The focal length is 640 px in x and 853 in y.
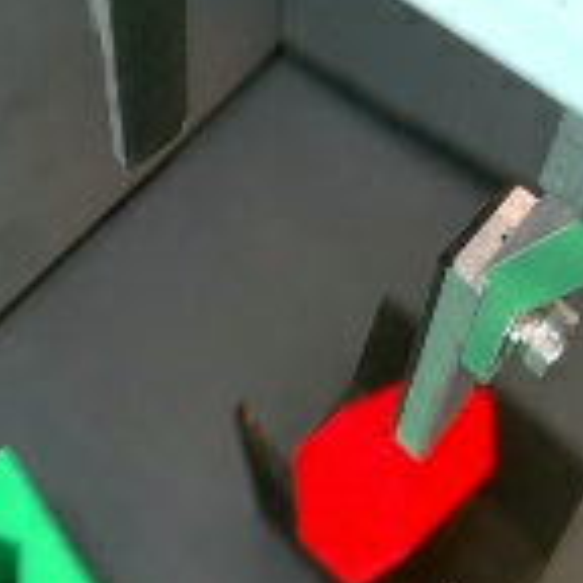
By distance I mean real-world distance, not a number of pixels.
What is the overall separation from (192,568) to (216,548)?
15 mm

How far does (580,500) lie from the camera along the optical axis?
288 mm

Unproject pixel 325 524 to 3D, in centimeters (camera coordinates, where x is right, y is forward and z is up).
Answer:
(1.3, 23.8, -6.6)

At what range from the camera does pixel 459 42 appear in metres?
0.437

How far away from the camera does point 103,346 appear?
398 millimetres

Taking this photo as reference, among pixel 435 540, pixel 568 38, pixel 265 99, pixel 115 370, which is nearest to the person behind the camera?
pixel 568 38

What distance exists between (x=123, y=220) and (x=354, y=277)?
0.170 meters

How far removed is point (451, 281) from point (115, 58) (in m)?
0.088

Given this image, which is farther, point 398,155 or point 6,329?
point 398,155

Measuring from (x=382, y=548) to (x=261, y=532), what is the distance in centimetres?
11.4

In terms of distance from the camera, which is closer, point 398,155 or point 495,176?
point 495,176

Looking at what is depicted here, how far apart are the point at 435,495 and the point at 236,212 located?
242mm

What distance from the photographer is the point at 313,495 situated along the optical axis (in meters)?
0.240

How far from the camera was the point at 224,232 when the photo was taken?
436 millimetres

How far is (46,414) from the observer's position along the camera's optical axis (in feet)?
1.234

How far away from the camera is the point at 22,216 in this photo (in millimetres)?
423

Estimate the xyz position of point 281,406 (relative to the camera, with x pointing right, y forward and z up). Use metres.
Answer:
(-0.006, 0.362, -0.050)

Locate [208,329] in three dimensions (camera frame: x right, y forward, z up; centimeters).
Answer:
(-5.2, 39.5, -1.8)

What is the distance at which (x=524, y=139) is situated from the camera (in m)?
0.412

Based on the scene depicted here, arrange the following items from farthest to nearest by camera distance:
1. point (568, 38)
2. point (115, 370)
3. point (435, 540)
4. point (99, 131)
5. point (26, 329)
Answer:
point (99, 131) → point (26, 329) → point (115, 370) → point (435, 540) → point (568, 38)

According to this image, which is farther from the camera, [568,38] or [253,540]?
[253,540]

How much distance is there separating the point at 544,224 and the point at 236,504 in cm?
26.0

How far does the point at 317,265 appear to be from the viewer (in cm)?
41.3
